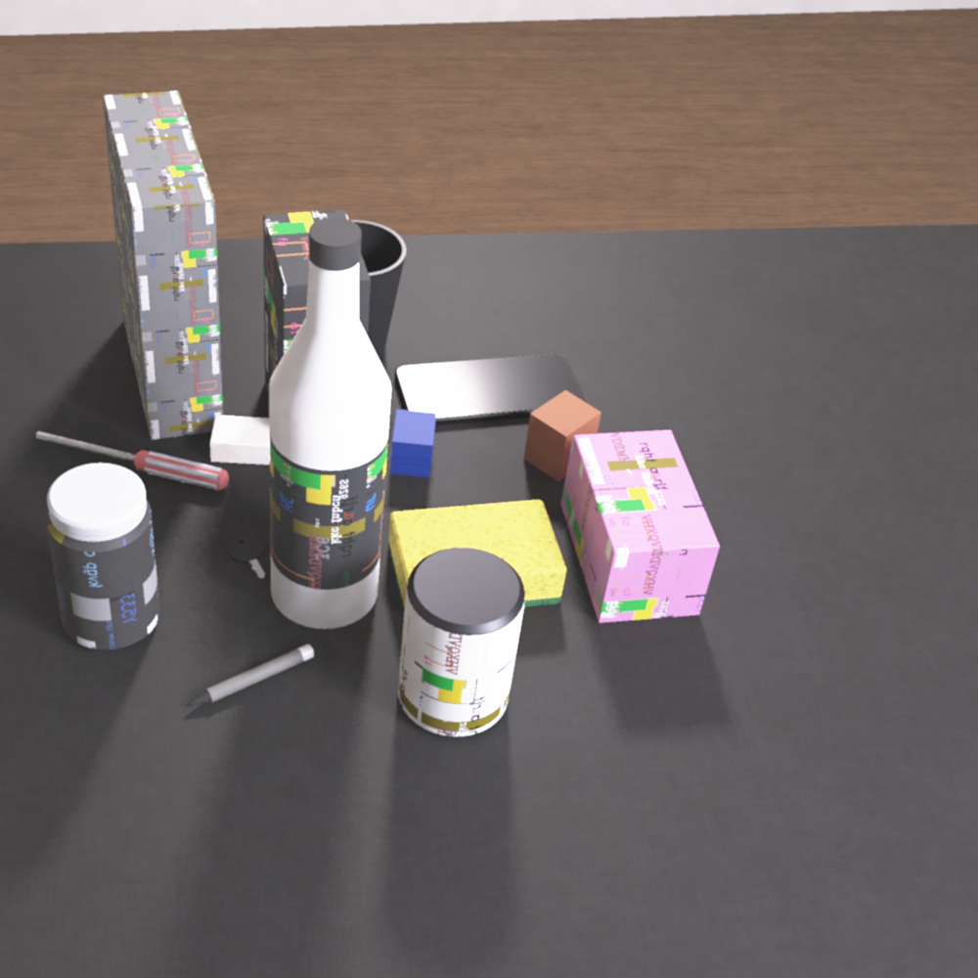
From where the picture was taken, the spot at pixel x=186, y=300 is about 1044 mm away.
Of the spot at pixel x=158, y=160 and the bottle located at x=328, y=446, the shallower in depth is the bottle located at x=328, y=446.
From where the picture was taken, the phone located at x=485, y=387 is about 1198 mm away.
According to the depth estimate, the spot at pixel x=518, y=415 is 1182 mm from the camera.
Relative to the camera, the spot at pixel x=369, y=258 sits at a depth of 1217 mm.
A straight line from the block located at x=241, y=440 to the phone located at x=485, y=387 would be 215 mm long.
